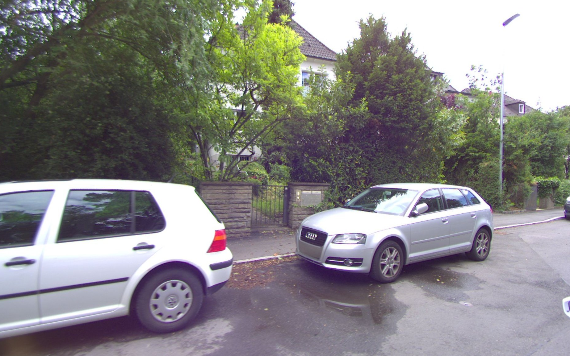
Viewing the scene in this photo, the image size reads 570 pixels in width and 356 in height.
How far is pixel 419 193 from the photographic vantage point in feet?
16.9

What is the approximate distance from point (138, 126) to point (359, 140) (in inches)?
223

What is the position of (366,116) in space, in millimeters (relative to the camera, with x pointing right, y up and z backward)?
(2284, 1646, -8499)

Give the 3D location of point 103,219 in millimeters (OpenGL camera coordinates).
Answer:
(-2289, -506, -3828)

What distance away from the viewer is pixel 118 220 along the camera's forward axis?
406 centimetres

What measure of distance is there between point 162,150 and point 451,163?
532 inches

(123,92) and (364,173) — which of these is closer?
(123,92)

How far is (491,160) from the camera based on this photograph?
13.0 m

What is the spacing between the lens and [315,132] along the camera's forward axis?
28.0 ft

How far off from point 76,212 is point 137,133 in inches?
134

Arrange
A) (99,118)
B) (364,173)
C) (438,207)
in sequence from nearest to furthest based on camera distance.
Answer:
1. (438,207)
2. (99,118)
3. (364,173)

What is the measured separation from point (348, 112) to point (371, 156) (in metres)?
1.40

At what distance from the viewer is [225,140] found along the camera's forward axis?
22.2ft

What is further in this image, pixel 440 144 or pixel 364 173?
pixel 440 144

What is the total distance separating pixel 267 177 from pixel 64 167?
29.5ft

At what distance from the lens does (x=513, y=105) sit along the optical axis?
3760 cm

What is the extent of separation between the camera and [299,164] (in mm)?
9372

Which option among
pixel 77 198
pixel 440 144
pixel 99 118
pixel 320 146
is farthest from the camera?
pixel 440 144

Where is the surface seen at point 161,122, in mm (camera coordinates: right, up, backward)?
(-2836, 1218, -6951)

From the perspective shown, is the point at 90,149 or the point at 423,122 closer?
the point at 90,149

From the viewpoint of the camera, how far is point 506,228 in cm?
915

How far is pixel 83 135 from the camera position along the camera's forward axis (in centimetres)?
574

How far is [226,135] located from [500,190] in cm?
1370
